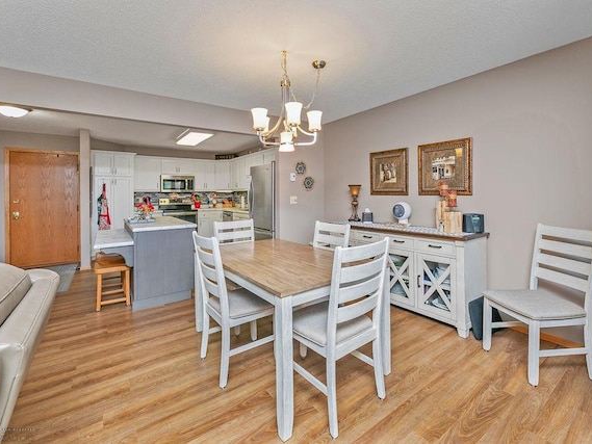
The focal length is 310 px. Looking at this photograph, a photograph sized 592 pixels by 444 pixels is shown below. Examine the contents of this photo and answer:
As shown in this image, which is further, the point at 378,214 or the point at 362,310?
the point at 378,214

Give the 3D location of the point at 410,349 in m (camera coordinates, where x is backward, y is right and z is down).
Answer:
(-2.40, 0.90, 1.00)

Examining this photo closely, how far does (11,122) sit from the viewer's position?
453cm

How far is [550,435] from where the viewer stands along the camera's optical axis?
1.53 metres

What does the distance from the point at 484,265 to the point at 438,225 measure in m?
0.54

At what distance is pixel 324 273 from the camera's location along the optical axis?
1844mm

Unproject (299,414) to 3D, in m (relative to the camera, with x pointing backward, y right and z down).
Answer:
(-1.73, 0.02, 1.07)

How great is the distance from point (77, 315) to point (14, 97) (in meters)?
2.07

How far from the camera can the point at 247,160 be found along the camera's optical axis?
5.93m

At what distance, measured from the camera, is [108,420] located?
5.63 feet

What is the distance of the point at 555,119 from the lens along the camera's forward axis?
2.38 metres

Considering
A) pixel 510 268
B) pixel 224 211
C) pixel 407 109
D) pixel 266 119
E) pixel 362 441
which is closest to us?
pixel 362 441

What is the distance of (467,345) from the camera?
245 cm

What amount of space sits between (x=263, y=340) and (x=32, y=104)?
2937 mm

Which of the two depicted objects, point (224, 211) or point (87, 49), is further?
point (224, 211)

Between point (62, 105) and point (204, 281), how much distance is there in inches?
89.6

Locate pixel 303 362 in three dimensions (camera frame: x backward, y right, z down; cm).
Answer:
(-227, 6, 102)

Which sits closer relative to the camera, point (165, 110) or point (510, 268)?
point (510, 268)

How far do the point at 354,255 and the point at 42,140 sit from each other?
5.95m

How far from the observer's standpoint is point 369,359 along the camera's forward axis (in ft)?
6.22

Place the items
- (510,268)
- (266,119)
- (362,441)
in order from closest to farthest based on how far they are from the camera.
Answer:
1. (362,441)
2. (266,119)
3. (510,268)

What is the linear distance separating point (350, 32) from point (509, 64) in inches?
60.7

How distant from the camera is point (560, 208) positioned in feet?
7.78
